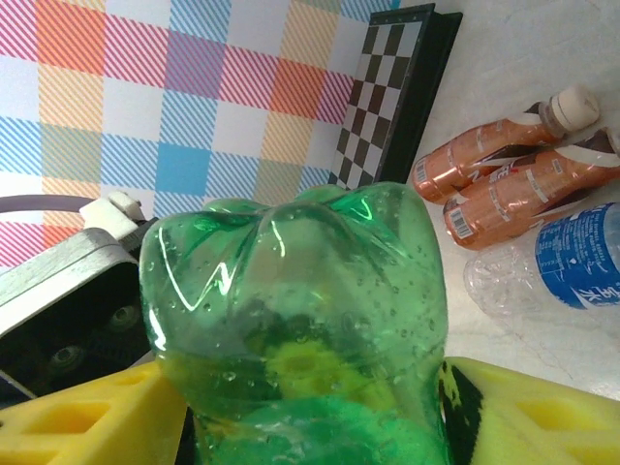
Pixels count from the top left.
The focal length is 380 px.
Comparing pixel (202, 291) with pixel (400, 42), the nearer to the camera is pixel (202, 291).
Pixel (100, 312) sits 111mm from the camera.
Looking at pixel (399, 223) and pixel (118, 46), what sits nearer the lens is pixel (399, 223).
